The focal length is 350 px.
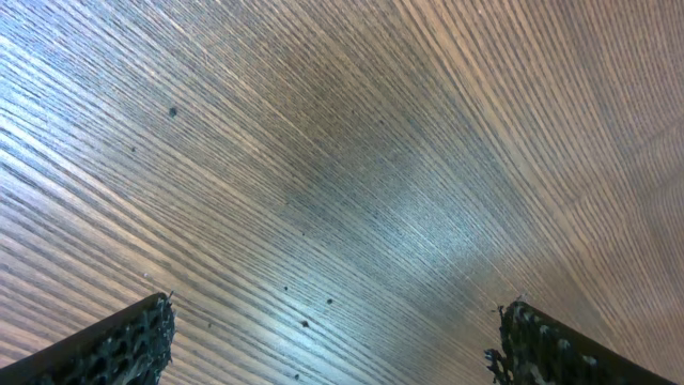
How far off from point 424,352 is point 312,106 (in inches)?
6.69

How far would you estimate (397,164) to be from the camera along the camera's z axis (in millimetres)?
149

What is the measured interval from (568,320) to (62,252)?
0.290 meters

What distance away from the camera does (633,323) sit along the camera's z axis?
25.6cm

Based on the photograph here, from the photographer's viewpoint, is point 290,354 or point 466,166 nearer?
point 466,166

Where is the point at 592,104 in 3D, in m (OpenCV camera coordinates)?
(0.114, -0.041, 0.157)

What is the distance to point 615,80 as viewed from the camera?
15.3cm

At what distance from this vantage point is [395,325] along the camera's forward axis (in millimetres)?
199

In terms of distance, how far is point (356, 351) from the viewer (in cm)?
20.2

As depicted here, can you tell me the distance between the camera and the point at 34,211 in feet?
0.415

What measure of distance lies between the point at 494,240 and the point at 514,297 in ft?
0.175

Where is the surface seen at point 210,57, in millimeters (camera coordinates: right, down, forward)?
(-44, -46, 115)

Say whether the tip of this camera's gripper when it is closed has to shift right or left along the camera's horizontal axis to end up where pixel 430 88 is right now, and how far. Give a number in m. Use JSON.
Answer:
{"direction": "right", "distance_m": 0.035}

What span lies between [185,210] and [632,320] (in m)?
0.312

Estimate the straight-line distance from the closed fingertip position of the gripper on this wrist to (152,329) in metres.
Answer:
0.047

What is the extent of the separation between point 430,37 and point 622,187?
0.144m

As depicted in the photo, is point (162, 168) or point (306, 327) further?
point (306, 327)

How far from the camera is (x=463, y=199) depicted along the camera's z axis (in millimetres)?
166

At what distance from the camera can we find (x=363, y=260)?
0.559 ft

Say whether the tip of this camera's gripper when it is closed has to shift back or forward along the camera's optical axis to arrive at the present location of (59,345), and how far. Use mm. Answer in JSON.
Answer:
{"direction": "back", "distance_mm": 31}

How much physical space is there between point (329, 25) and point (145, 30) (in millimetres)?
59

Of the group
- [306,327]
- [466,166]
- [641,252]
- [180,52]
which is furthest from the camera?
[641,252]

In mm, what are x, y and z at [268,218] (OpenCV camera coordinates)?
(-32, 11, 149)

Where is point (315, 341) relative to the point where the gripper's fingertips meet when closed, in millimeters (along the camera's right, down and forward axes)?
(-14, 48, 96)

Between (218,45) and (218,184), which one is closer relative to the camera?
(218,45)

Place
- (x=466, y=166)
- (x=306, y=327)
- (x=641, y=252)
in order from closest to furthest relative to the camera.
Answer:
(x=466, y=166), (x=306, y=327), (x=641, y=252)

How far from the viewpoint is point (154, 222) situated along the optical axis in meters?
0.138
